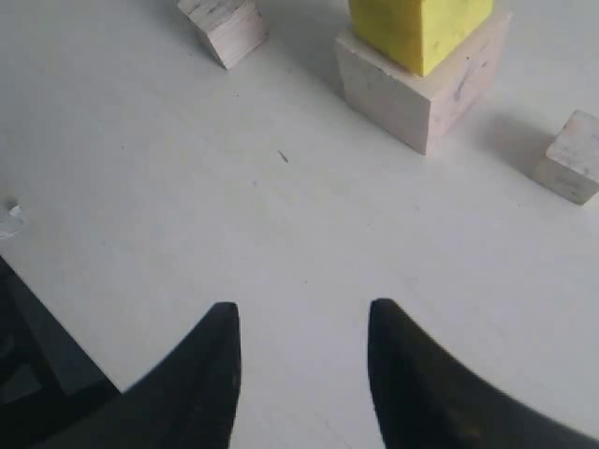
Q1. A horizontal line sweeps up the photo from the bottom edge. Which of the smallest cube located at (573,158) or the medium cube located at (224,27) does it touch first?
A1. the smallest cube

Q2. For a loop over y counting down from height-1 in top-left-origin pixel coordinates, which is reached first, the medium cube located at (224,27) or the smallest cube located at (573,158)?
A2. the smallest cube

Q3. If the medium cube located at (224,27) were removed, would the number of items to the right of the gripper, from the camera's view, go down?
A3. no

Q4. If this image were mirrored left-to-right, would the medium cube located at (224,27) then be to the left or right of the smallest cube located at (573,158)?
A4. right

